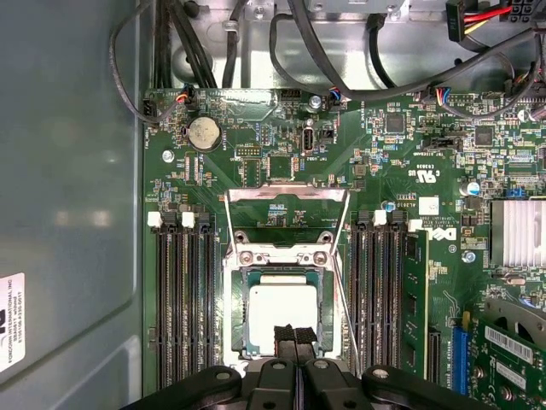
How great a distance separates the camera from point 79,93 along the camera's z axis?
14.9 cm

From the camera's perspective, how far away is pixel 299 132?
0.714 ft

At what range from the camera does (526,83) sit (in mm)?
208

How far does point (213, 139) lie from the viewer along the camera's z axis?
0.696ft

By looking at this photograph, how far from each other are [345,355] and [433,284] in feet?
0.242

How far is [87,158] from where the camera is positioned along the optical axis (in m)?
0.157

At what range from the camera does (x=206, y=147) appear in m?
0.212

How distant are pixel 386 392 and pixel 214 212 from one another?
5.82 inches

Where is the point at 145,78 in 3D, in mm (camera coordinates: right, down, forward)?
(-84, -86, 220)

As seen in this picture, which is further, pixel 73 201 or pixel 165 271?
pixel 165 271

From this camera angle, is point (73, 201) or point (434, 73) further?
point (434, 73)

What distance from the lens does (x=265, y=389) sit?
9.3cm

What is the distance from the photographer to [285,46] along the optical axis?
23.1 centimetres

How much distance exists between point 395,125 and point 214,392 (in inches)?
7.40

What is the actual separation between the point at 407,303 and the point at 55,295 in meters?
0.186

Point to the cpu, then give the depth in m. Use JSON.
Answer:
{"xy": [280, 315], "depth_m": 0.209}

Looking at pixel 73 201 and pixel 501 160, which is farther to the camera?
pixel 501 160

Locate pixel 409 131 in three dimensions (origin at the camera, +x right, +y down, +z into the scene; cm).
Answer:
(8.9, -5.0, 21.8)
